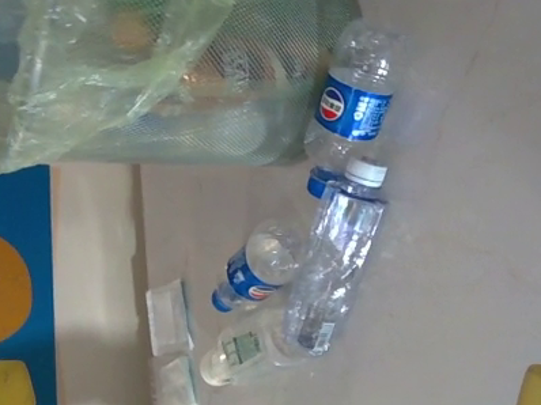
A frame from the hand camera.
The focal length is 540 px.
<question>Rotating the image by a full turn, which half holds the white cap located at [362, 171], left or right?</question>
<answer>right</answer>
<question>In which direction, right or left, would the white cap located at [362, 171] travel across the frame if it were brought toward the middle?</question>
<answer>left</answer>
